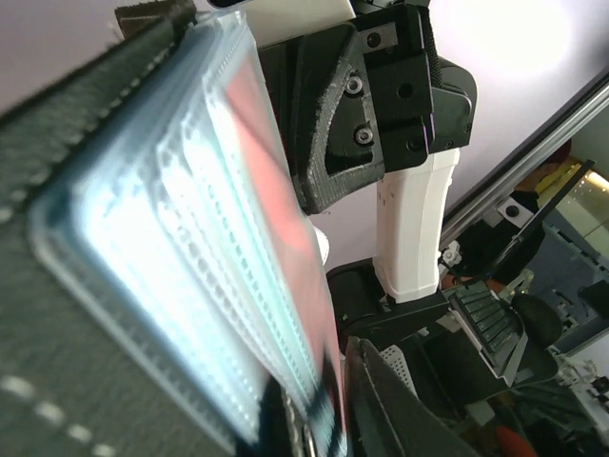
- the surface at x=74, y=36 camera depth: 53.7 centimetres
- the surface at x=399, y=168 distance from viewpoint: 17.8 centimetres
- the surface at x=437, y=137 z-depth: 25.4 centimetres
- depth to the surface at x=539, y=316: 182.6 centimetres
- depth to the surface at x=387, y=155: 17.6 centimetres
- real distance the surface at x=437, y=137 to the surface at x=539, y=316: 197.6 centimetres
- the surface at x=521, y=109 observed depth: 64.6 centimetres
